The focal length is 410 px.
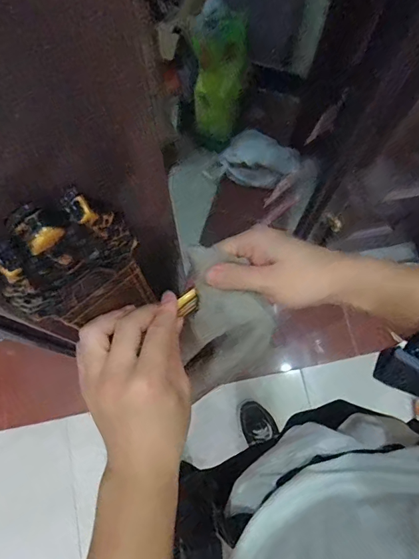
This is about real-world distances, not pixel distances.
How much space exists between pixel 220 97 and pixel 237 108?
0.324 ft

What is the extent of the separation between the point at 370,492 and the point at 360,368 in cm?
103.3

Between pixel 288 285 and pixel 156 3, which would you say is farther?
pixel 156 3

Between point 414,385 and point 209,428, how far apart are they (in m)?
1.063

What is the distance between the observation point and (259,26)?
4.530ft

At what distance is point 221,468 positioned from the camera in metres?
0.831

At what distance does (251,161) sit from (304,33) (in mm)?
433

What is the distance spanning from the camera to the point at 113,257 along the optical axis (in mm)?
257

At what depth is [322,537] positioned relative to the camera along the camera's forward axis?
1.085ft

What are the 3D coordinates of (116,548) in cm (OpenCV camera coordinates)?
(-6.5, 18.8, 28.7)

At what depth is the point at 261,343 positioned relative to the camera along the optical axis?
144.5 centimetres

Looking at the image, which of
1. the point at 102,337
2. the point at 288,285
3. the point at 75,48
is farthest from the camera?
the point at 75,48

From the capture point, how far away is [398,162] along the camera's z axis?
1.162 metres

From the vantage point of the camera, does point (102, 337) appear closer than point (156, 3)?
Yes

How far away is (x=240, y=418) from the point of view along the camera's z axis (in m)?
1.306

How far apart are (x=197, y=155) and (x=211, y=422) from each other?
92.8 centimetres

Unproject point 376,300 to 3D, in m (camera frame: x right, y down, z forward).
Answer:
(0.140, 0.018, 0.344)

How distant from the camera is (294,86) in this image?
1516 millimetres

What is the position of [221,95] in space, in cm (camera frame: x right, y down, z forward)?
(3.9, -60.9, 135.8)

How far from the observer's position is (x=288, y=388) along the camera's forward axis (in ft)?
4.452

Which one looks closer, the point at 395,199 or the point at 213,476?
the point at 213,476

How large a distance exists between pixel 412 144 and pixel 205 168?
69.7 centimetres

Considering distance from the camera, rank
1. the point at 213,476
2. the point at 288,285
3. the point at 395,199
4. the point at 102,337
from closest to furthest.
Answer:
the point at 102,337
the point at 288,285
the point at 213,476
the point at 395,199
